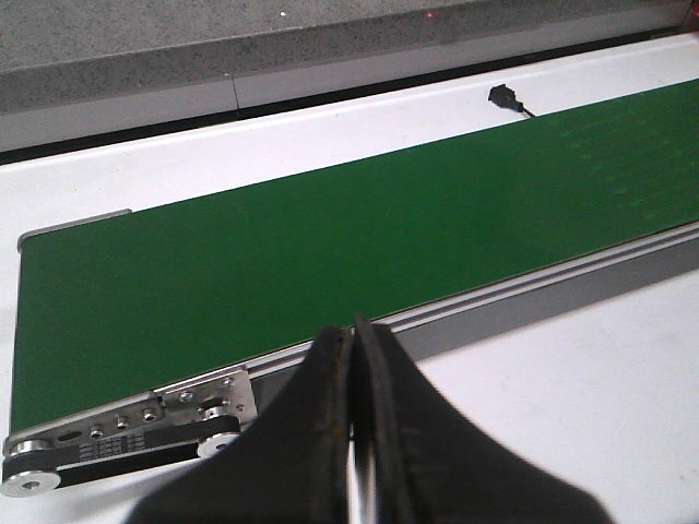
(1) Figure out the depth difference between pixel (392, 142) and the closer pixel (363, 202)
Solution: 15.7 centimeters
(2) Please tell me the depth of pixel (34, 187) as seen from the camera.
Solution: 51.5 centimeters
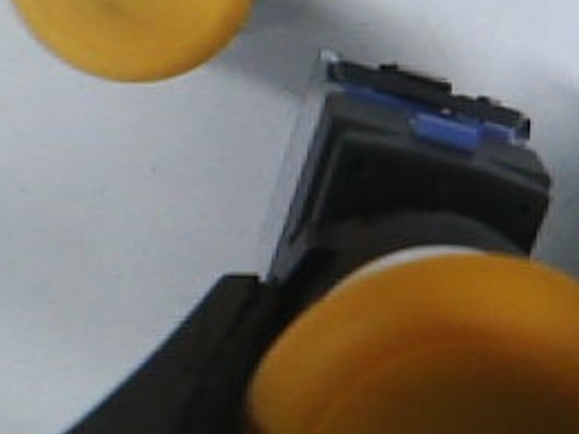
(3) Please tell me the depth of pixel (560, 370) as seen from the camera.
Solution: 9.7 centimeters
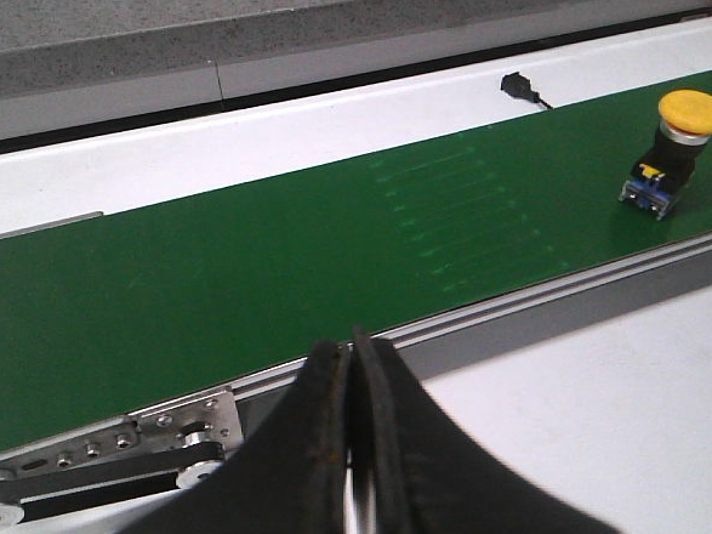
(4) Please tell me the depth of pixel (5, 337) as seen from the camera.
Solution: 33.3 centimeters
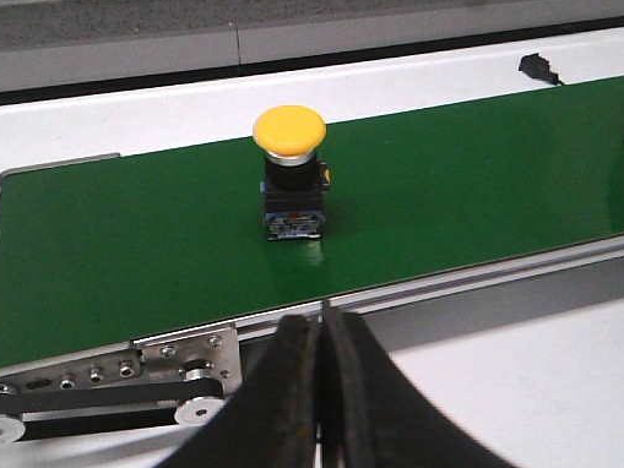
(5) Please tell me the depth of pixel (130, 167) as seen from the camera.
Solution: 39.9 centimeters
